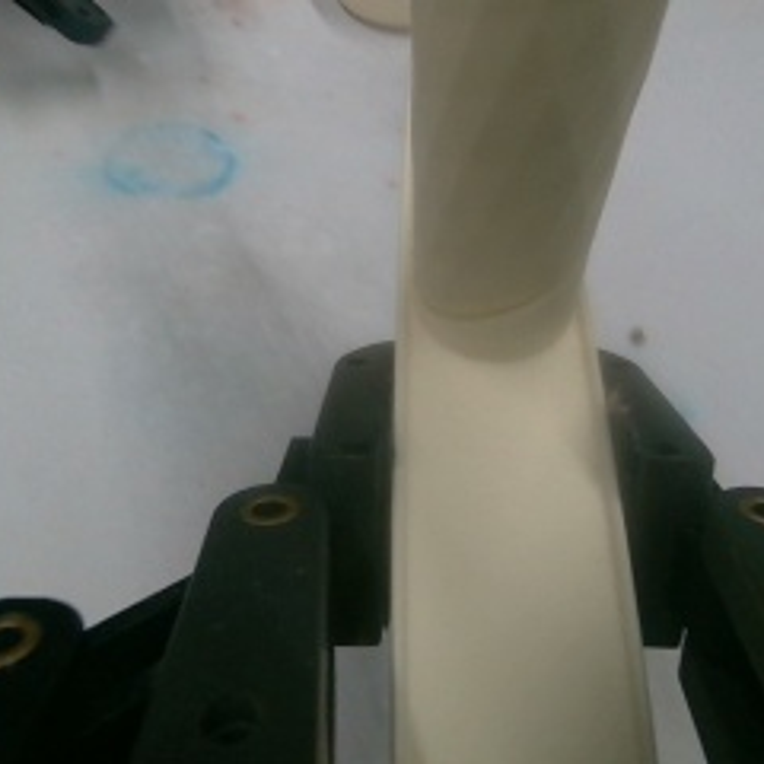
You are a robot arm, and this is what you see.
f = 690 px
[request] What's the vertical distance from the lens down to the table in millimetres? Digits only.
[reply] 188
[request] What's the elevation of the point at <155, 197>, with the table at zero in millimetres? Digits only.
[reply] 0
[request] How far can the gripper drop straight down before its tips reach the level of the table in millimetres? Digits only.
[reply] 91
